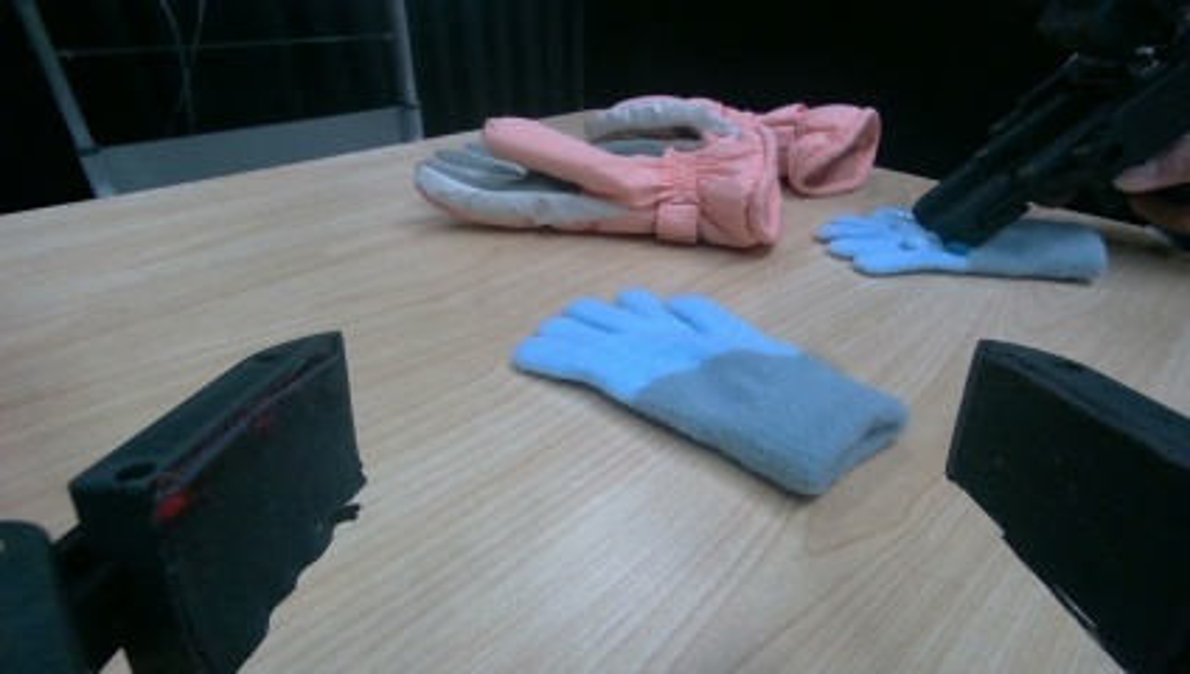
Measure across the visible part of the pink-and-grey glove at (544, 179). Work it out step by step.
Actual size ≈ 19.8 cm
Edges: (416, 176), (778, 186)
Apparent size = √((778 − 416)² + (186 − 176)²) = 362 px
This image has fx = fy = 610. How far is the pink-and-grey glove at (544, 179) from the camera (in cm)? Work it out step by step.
Depth = focal length × actual size / apparent size = 610 × 19.8 / 362 = 33.4 cm
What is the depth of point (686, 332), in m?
0.239
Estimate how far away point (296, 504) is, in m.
0.077
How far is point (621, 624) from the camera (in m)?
0.144
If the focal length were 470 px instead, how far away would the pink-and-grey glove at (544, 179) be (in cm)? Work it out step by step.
Depth = focal length × actual size / apparent size = 470 × 19.8 / 362 = 25.7 cm
